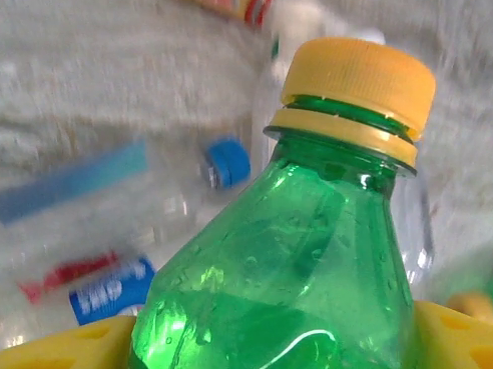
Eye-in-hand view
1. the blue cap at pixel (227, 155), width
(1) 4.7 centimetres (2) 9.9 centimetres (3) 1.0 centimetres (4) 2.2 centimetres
4
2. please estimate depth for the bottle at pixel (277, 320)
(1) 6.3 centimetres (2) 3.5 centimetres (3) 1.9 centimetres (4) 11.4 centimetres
1
